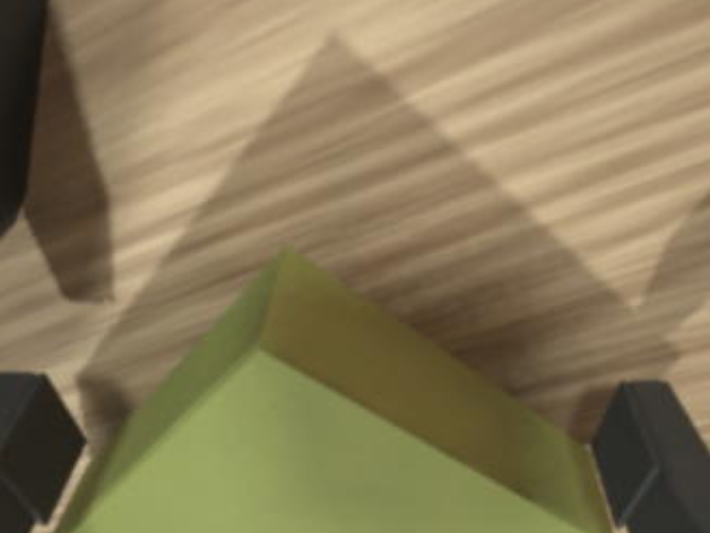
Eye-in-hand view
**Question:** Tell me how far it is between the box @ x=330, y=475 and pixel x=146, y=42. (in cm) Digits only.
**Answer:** 6.6

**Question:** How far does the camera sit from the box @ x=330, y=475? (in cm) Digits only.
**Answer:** 8.6

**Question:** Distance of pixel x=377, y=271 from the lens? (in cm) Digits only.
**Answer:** 9.0

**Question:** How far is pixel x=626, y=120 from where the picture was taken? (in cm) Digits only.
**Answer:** 7.2

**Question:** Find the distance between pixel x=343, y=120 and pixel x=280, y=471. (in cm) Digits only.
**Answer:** 5.4

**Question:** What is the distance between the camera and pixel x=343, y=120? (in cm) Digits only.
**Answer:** 7.6

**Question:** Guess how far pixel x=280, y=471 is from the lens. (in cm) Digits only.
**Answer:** 8.6

